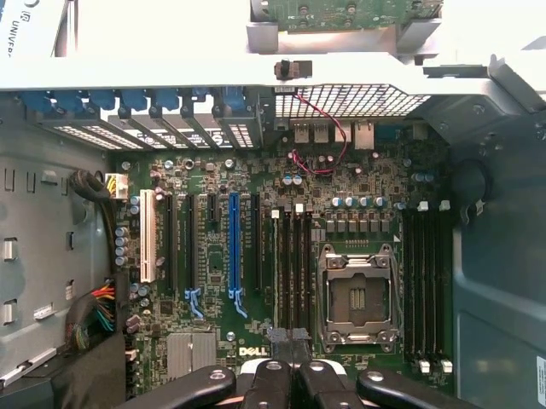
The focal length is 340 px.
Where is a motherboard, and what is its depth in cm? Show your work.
Position in the image: (243, 246)
Edges: (116, 262), (449, 258)
Size in the image = √((449 - 116)² + (262 - 258)²) = 333 px
Actual size ≈ 31.9 cm
Depth = focal length × actual size / size in the image = 340 × 31.9 / 333 = 32.6 cm
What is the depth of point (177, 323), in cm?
32.3
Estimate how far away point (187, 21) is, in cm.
34.3
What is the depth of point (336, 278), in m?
0.32
